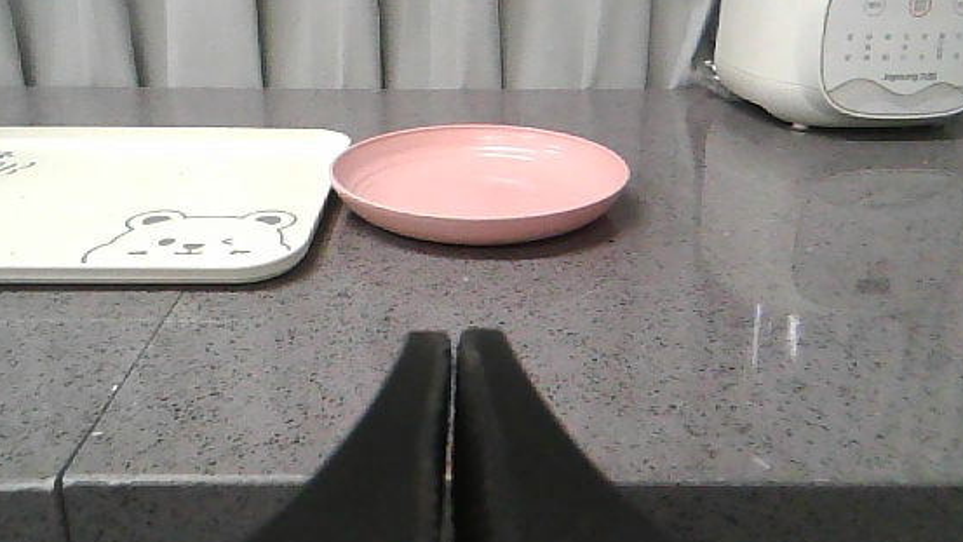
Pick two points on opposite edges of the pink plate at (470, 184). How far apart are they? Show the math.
Actual size ≈ 18.6 cm
Opposite edges: (333, 184), (624, 184)
Apparent size = 624 - 333 = 291 px
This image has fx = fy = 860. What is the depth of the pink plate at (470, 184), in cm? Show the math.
Distance from the camera = focal length * actual size / apparent size = 860 * 18.6 / 291 = 55.0 cm
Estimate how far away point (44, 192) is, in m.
0.590
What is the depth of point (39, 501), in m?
0.314
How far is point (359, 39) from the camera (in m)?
0.909
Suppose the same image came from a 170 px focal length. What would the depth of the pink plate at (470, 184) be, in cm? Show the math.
Distance from the camera = focal length * actual size / apparent size = 170 * 18.6 / 291 = 10.9 cm
